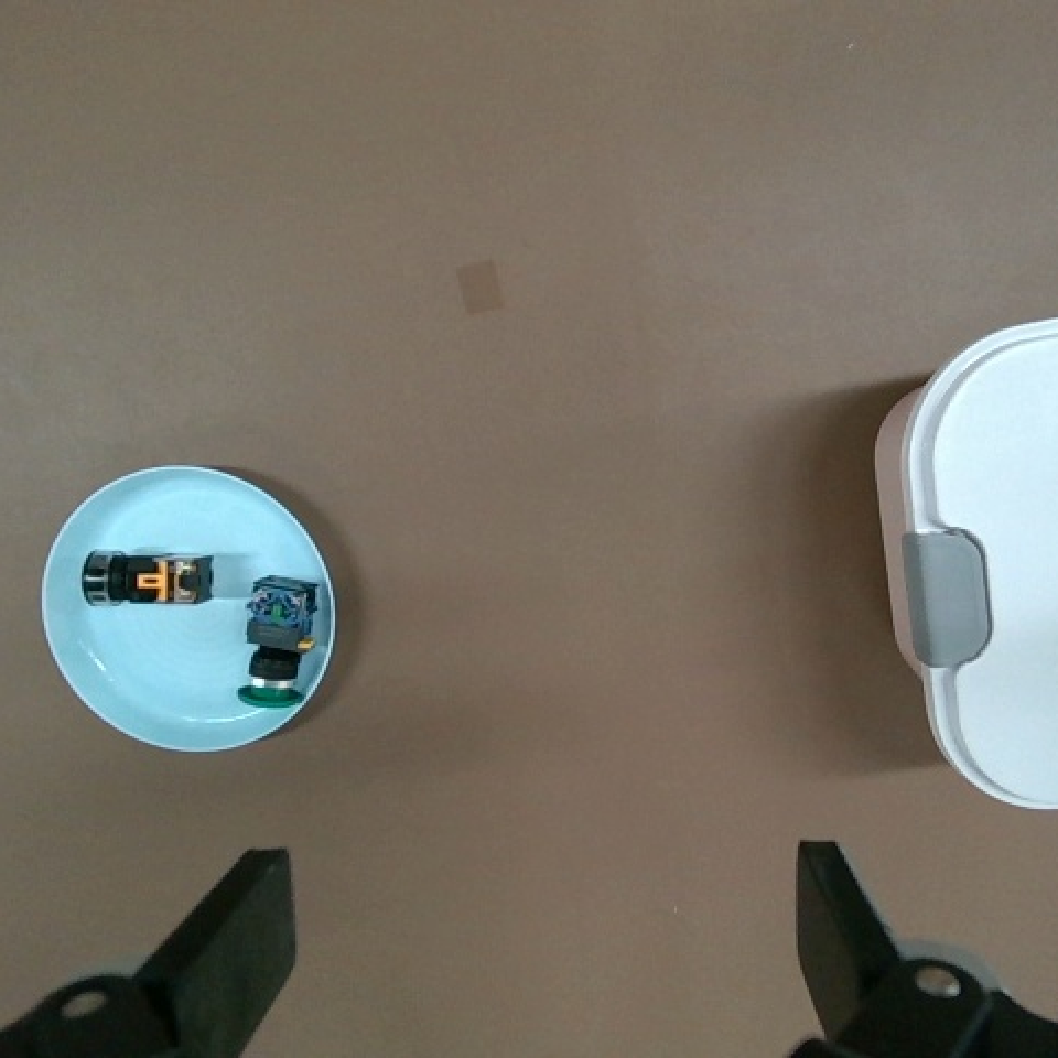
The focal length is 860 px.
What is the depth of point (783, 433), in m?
0.541
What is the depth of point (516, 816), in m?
0.578
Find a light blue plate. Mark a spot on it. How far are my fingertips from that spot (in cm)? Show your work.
Where the fingertips would meet: at (550, 861), depth ≈ 16.4 cm
Light blue plate: at (159, 671), depth ≈ 56.2 cm
Ahead = object depth - fingertip depth = 56.2 - 16.4 = 39.8 cm
Right of the fingertips ≈ -28.4 cm
Down from the fingertips ≈ 2.6 cm
Distance = sqrt(ahead^2 + right^2 + down^2) = sqrt(39.8^2 + (-28.4)^2 + 2.6^2) = 49.0 cm
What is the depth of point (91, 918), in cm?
58.8
